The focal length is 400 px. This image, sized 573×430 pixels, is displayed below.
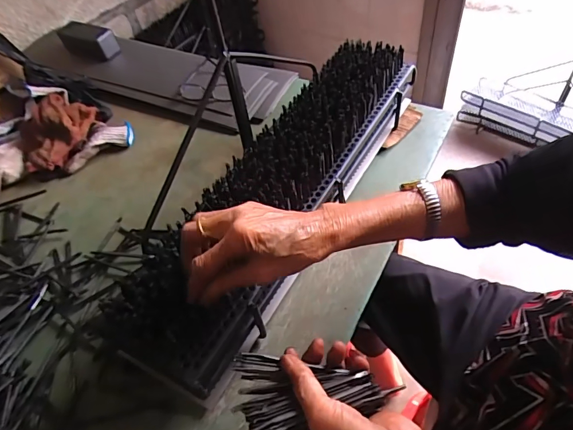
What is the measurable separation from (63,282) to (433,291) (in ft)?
1.710

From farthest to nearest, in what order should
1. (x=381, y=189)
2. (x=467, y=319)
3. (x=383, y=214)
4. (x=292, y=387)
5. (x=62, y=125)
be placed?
(x=62, y=125) > (x=381, y=189) > (x=467, y=319) > (x=383, y=214) > (x=292, y=387)

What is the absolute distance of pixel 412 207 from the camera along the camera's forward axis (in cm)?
38.3

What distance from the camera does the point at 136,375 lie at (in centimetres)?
47.4

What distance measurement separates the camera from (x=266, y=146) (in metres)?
0.529

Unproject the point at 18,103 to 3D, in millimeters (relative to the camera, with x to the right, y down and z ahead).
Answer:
(-512, -214, 812)

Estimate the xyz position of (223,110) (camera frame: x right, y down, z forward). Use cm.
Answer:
(-12.0, -20.0, 78.4)

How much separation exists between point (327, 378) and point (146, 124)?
66.5 cm

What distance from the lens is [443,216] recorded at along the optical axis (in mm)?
394

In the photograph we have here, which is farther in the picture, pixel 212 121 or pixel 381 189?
pixel 212 121

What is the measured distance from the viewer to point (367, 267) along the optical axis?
526mm

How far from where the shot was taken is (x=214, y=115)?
78.6 centimetres

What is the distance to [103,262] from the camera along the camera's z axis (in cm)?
59.4

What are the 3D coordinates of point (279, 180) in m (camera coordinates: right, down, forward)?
(-0.007, -0.041, 0.482)

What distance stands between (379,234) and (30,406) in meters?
0.434

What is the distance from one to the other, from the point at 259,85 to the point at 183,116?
0.534 feet

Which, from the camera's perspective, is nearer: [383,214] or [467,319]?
[383,214]

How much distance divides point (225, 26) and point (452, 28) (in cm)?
92.4

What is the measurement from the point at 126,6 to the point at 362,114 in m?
1.093

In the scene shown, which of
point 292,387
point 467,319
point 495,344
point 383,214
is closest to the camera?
point 292,387

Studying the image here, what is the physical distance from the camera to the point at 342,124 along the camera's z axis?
549mm

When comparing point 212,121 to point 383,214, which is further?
point 212,121

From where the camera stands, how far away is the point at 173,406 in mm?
450
